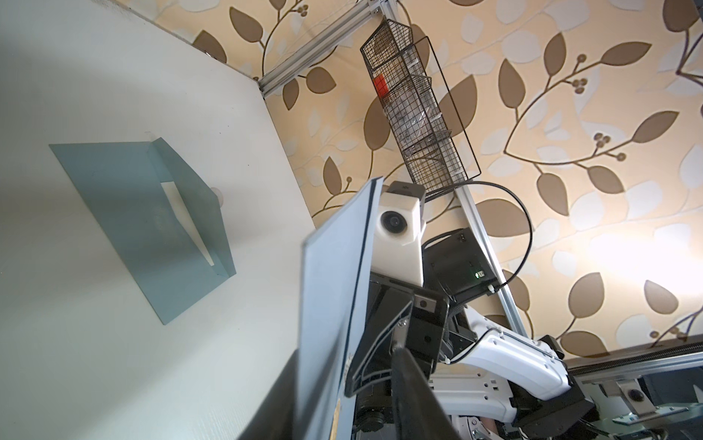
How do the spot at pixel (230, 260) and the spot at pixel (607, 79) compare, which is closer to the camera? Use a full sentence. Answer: Comparing the spot at pixel (230, 260) with the spot at pixel (607, 79), the nearer to the camera is the spot at pixel (230, 260).
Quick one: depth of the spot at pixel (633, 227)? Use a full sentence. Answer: The camera sees the spot at pixel (633, 227) at a depth of 56 cm.
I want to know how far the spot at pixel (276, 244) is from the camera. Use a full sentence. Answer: Along the camera's viewing axis, the spot at pixel (276, 244) is 53 cm out.
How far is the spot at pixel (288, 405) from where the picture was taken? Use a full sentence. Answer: From the lens, the spot at pixel (288, 405) is about 7 cm away.
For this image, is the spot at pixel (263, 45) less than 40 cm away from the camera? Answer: Nope
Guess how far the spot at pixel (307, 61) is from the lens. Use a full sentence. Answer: Looking through the camera, the spot at pixel (307, 61) is about 73 cm away.
